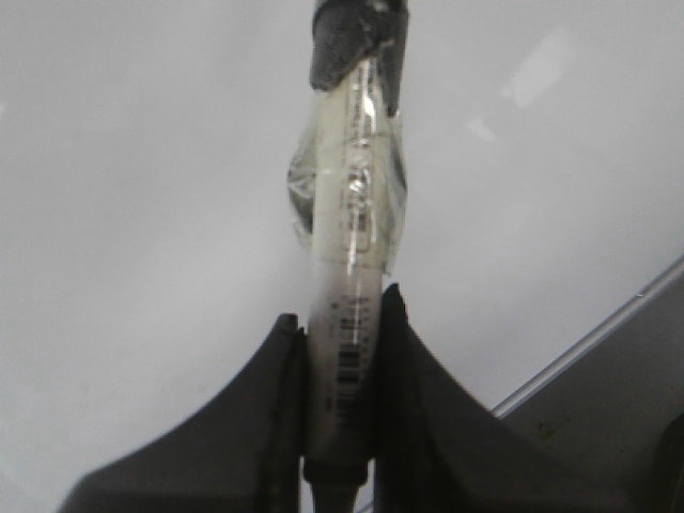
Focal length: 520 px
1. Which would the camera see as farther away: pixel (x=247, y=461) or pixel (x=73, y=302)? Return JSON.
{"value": "pixel (x=73, y=302)"}
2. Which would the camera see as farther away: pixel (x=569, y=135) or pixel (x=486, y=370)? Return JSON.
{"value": "pixel (x=486, y=370)"}
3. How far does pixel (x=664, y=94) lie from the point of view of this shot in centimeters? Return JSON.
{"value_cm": 29.4}
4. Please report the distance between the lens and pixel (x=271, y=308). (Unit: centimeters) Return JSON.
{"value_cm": 30.1}
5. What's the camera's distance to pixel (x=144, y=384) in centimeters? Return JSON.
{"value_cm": 30.6}
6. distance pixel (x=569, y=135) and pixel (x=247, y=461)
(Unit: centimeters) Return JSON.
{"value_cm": 27.9}
